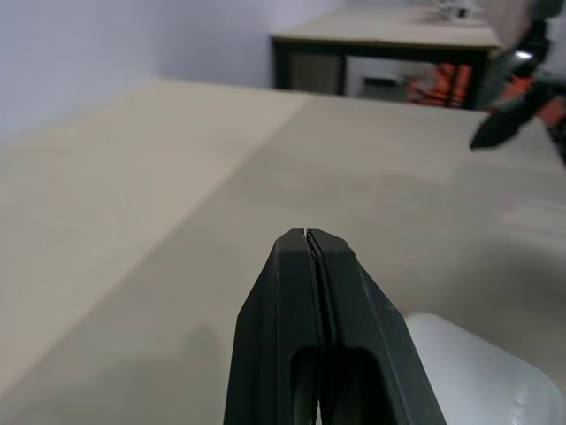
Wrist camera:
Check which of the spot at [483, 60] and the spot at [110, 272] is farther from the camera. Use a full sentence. Comparing the spot at [110, 272] and the spot at [483, 60], the more distant object is the spot at [483, 60].
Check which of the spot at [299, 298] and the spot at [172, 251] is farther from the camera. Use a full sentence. Comparing the spot at [172, 251] and the spot at [299, 298], the more distant object is the spot at [172, 251].
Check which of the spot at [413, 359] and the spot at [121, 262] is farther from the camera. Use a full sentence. Comparing the spot at [121, 262] and the spot at [413, 359], the more distant object is the spot at [121, 262].
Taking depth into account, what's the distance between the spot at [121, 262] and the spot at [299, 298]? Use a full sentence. As the crow flies, the spot at [121, 262] to the spot at [299, 298] is 300 mm.
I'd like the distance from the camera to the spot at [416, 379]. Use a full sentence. The spot at [416, 379] appears at a camera distance of 58 mm.
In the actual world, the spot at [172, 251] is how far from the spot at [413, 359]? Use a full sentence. The vector from the spot at [172, 251] to the spot at [413, 359] has a length of 300 mm.
